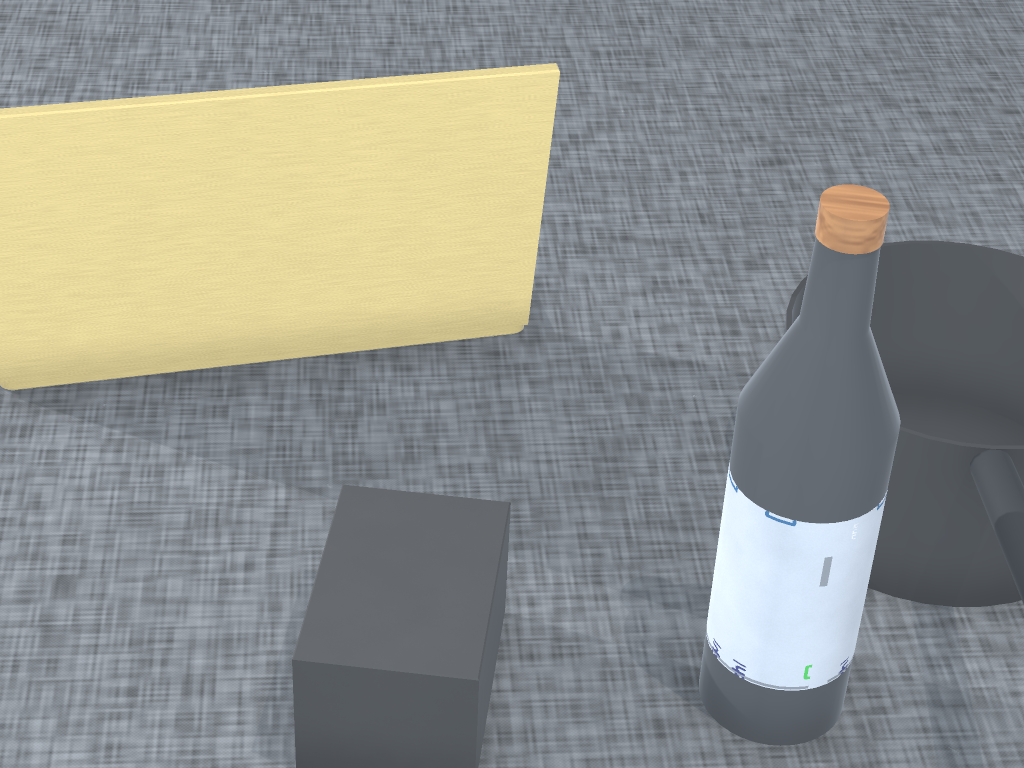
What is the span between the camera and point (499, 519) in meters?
1.007

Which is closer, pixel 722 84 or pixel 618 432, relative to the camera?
pixel 618 432

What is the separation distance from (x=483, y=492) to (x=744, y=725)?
23.2 centimetres

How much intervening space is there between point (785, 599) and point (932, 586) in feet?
0.567

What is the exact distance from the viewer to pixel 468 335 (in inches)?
49.77

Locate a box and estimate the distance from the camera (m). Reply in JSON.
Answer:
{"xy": [401, 632], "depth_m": 0.938}

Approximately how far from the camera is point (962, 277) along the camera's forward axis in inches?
46.50

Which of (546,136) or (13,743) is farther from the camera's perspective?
(546,136)

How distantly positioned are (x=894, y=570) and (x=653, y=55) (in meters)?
0.647

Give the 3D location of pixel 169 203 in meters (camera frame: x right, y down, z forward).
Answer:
(-0.197, -0.104, 1.123)

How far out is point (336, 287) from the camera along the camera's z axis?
120.4 cm

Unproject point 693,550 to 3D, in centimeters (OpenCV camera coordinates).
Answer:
(10.4, 9.5, 111.2)

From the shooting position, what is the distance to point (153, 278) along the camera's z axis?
3.815 ft

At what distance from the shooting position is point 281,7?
163.9 cm

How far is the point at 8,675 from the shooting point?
101.3 cm

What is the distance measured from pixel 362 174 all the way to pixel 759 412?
0.345 m

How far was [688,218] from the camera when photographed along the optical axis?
139.8 centimetres

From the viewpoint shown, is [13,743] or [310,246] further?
[310,246]
